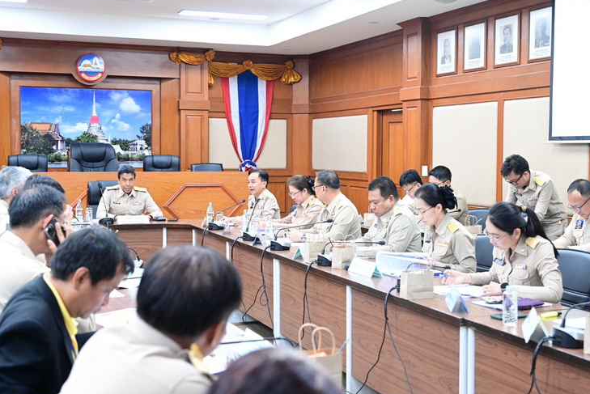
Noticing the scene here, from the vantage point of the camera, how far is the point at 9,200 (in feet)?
13.2

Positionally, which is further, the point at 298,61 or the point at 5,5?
the point at 298,61

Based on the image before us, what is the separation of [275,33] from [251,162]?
2.03 m

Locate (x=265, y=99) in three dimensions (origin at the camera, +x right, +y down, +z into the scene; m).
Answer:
(-0.47, -1.55, 10.66)

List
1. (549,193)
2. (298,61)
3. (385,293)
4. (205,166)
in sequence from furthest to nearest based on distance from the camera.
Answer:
(298,61), (205,166), (549,193), (385,293)

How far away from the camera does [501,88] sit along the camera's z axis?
6854 millimetres

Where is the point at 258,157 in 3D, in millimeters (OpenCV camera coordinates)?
(-578, -629, 10722)

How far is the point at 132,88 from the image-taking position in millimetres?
9984

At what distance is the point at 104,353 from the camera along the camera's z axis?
1133 mm

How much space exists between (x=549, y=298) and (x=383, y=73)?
626cm

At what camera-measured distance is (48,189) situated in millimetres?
2245

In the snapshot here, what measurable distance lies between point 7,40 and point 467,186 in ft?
21.0

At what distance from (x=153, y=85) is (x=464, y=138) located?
16.2ft

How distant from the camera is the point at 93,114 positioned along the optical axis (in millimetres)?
9841

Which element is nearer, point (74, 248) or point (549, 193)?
point (74, 248)

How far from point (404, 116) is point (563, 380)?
20.3ft

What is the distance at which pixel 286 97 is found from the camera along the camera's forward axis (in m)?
10.8

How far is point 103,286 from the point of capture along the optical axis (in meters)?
1.71

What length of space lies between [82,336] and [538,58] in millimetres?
5521

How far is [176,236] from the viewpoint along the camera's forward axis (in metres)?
6.41

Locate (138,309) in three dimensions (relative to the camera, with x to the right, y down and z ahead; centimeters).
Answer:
(-27, 20, 118)

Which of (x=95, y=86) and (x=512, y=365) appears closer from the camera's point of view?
(x=512, y=365)

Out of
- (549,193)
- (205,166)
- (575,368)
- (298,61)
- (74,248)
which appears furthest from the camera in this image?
(298,61)
